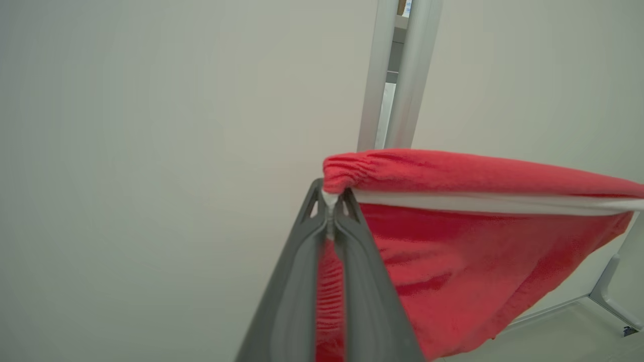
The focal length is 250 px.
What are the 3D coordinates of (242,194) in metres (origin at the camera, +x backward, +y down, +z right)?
(-0.342, 0.032, -0.110)

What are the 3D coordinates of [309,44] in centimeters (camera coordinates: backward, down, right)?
(-29.5, -15.4, -1.5)

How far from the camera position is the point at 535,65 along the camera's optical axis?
14.08 inches

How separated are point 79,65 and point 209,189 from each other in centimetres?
19.4

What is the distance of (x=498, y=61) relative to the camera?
344 mm

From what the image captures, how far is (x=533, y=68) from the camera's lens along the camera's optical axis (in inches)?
14.15

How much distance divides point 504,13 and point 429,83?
0.137 metres

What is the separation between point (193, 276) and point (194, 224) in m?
0.091

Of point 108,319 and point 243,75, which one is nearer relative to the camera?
point 243,75

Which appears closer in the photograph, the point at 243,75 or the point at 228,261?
the point at 243,75

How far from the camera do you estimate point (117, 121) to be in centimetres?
27.9

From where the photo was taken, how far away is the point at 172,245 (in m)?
0.344

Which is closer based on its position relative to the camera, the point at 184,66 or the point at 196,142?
the point at 184,66

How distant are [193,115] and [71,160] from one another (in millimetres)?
155

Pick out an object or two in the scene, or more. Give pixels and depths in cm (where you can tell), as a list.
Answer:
- metal post (412, 75): 33.2 cm
- garment (453, 261)

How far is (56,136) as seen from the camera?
26.9 centimetres

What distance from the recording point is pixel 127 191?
30.8 cm

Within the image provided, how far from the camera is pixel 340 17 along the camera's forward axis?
291 mm
